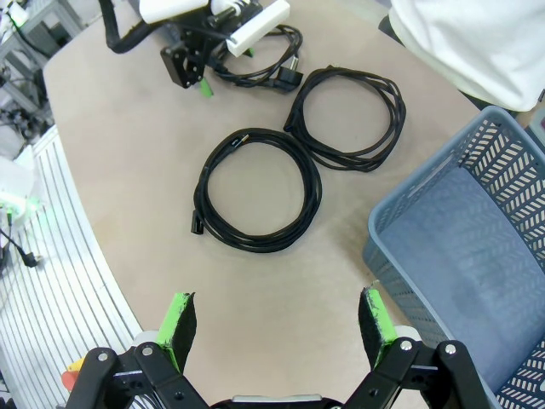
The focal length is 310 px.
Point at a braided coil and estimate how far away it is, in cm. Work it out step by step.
Position in the image: (260, 191)
Edge pixels: (238, 248), (281, 132)
Size in pixels = √((281 − 238)² + (248 − 132)²) = 124 px
Real size ≈ 16.4 cm
Depth = focal length × real size ÷ size in pixels = 310 × 16.4 ÷ 124 = 41.0 cm
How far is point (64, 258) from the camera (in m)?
0.58
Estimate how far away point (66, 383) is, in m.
0.39
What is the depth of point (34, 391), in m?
0.48
